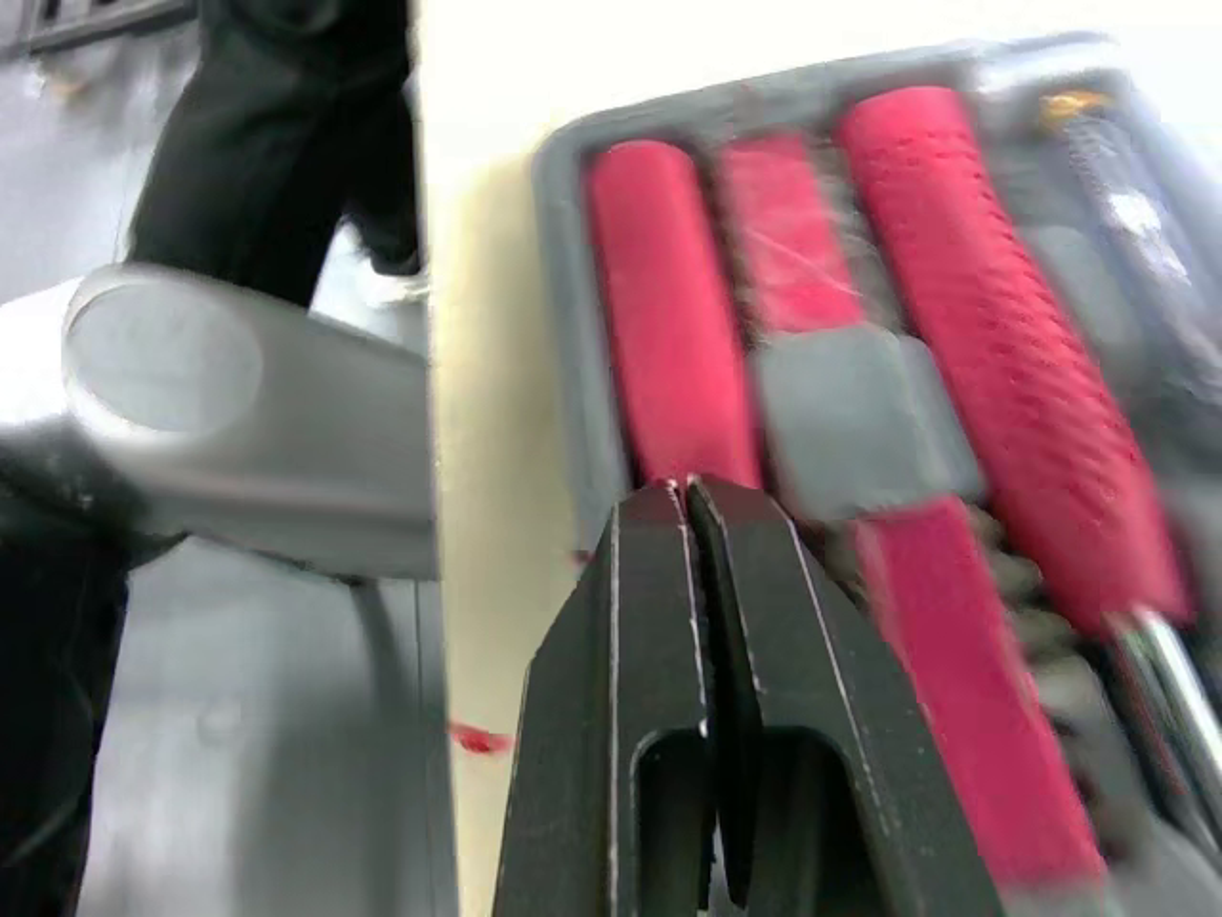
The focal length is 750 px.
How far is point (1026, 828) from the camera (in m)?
0.084
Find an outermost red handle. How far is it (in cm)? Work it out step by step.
Pixel: (657, 306)
Edge pixels: (607, 330), (733, 307)
Size in pixels = √((733 − 607)² + (330 − 307)²) = 128 px
True size ≈ 2.1 cm
Distance = focal length × true size ÷ size in pixels = 750 × 2.1 ÷ 128 = 12.3 cm
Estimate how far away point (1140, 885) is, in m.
0.083
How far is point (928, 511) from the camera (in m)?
0.101
